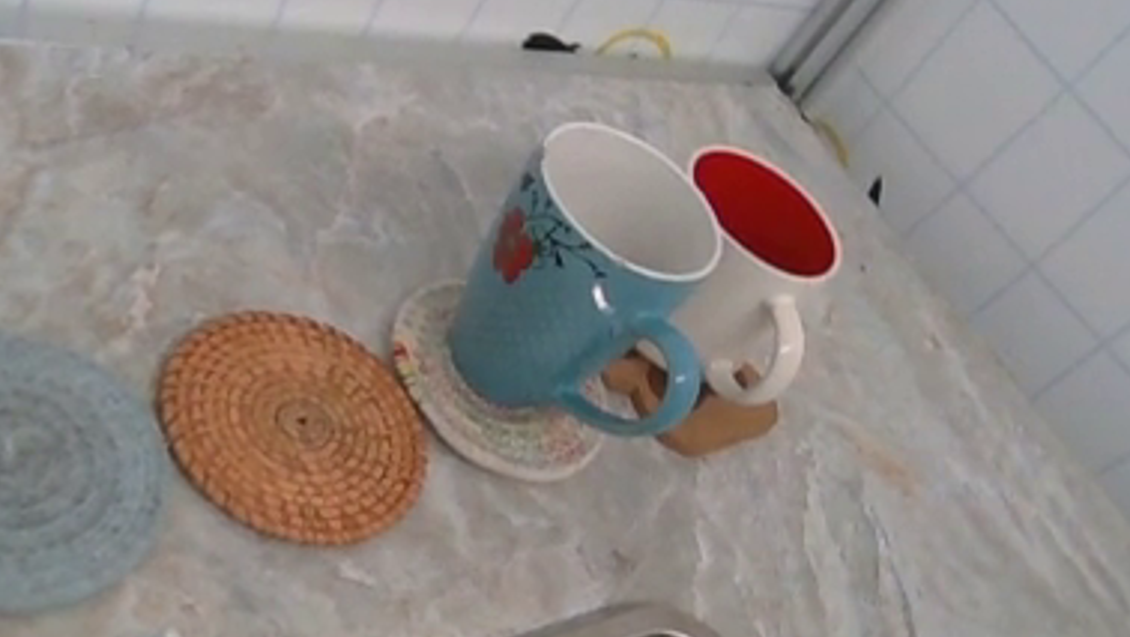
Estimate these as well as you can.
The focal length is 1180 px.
> width check, the woven coaster seen at 291,423 vs 5 centimeters: is it wider
True or false?
true
> please estimate depth for the woven coaster seen at 291,423
about 44.9 centimeters
> What distance separates the grey coaster seen at 4,468 from the camera?
about 38.4 centimeters
> How long would a straight line from the grey coaster seen at 4,468 to the woven coaster seen at 291,423 be?
about 11.0 centimeters
